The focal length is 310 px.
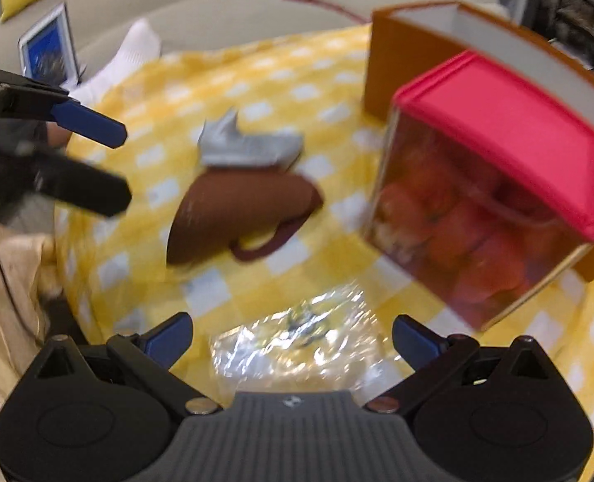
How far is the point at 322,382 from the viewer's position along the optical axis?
6.70 inches

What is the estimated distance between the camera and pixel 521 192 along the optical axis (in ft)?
0.338

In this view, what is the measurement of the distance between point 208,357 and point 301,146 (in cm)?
18.9

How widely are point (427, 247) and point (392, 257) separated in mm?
34

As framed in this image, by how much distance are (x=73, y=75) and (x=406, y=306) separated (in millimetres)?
611

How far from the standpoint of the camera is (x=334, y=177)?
0.834 feet

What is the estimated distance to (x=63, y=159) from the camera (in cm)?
8.9

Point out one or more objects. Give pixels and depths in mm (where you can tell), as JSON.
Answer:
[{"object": "open orange box", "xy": [422, 47], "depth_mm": 194}, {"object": "yellow checked tablecloth", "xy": [298, 88], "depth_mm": 333}, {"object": "grey cloth", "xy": [248, 146], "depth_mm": 249}, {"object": "clear crinkled plastic bag", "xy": [298, 344]}, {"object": "red-lidded clear box", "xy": [489, 195]}]

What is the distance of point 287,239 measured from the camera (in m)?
0.224

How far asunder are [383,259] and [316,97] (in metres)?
0.208

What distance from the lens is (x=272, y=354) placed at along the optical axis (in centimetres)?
18.1

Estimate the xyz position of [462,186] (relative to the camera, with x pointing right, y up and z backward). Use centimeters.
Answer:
(7.8, 2.6, -12.9)

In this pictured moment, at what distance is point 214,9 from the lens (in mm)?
564

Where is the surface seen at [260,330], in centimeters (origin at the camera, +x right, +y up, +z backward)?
(-2.3, -5.7, -19.0)

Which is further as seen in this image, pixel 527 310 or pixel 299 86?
pixel 299 86

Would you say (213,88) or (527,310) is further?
(213,88)

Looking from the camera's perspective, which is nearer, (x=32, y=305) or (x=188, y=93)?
(x=32, y=305)

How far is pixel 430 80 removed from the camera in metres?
0.139
